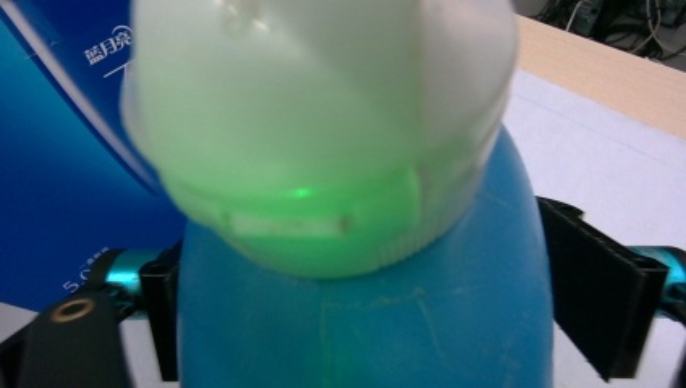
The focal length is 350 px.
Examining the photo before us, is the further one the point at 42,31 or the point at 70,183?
the point at 70,183

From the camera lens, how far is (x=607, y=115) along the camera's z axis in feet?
0.809

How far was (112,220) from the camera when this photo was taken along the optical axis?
0.640ft

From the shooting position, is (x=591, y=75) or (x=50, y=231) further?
(x=591, y=75)

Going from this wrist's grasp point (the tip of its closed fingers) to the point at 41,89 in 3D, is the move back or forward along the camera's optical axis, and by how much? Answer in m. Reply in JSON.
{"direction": "forward", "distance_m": 0.027}

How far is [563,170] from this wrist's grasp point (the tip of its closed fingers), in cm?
18.0

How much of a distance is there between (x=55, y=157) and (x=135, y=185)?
0.040 meters

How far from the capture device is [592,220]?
20.8cm

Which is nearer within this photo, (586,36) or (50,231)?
(50,231)

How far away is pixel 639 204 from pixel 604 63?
0.460 feet

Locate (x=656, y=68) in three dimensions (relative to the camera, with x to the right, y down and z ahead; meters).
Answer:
(0.247, -0.098, 0.276)

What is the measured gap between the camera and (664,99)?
0.255 metres

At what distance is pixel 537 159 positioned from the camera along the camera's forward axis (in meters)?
0.237

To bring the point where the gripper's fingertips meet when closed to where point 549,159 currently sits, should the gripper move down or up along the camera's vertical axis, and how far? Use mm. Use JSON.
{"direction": "up", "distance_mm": 30}

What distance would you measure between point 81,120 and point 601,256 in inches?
7.73

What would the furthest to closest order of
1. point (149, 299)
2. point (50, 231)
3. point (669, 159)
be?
1. point (669, 159)
2. point (50, 231)
3. point (149, 299)

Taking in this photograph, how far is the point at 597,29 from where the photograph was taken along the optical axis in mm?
1066

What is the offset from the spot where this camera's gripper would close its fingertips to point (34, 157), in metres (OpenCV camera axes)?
(-0.143, -0.022, 0.039)

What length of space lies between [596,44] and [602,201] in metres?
0.168

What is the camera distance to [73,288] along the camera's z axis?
20.4 centimetres

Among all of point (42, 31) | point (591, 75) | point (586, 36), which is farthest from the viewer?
point (586, 36)

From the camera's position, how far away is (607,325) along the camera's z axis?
0.255 ft

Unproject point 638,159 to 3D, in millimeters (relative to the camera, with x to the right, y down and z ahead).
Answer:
(190, -22, 225)

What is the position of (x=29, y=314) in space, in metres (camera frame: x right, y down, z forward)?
(-0.206, 0.080, 0.230)

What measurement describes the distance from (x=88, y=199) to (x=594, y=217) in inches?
11.14

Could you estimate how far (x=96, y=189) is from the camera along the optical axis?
179 millimetres

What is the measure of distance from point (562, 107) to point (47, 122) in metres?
0.308
